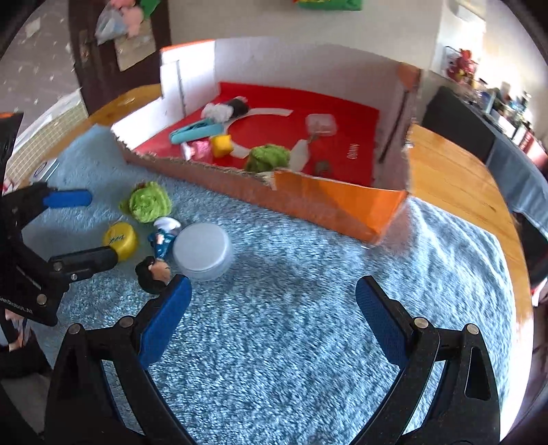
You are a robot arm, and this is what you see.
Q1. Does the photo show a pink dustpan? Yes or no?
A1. No.

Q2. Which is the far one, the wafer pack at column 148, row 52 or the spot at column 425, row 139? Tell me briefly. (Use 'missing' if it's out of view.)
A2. missing

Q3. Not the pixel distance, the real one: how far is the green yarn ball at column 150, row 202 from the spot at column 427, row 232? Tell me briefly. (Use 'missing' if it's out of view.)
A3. I'd say 21.7cm.

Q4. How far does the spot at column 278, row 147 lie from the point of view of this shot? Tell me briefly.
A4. Around 15.9cm.

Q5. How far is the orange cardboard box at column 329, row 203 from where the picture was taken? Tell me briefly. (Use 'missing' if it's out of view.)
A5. It's about 11.4cm away.

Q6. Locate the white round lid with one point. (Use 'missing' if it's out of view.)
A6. column 202, row 246

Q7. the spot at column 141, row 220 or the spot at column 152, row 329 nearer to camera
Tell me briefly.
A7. The spot at column 152, row 329 is closer.

